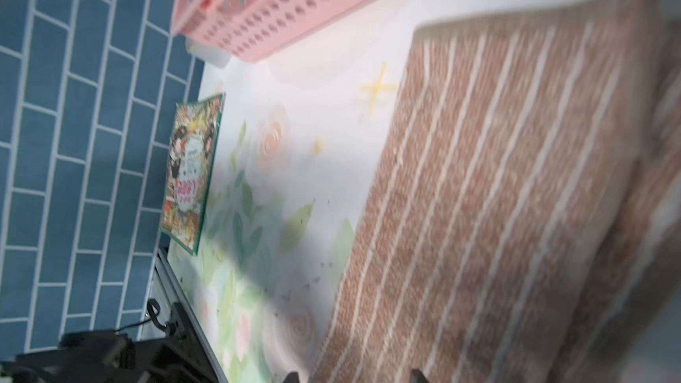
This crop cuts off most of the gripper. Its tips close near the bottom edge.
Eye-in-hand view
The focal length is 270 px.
### What's the straight-line gap from fingertip to the yellow cross? (in mm) No need to be exact. Format: JSON
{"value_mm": 160}

